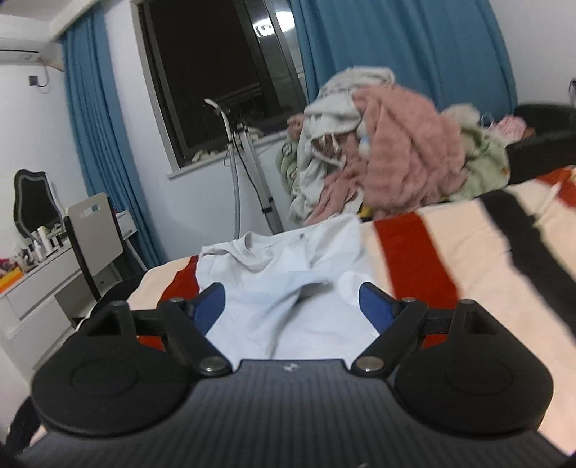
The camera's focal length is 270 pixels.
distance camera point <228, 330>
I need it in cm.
about 33.7 cm

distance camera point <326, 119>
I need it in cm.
about 104.1 cm

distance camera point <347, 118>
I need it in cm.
about 100.4 cm

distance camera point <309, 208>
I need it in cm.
about 114.4 cm

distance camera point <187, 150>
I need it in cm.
about 170.0 cm

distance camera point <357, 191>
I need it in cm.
about 105.2 cm

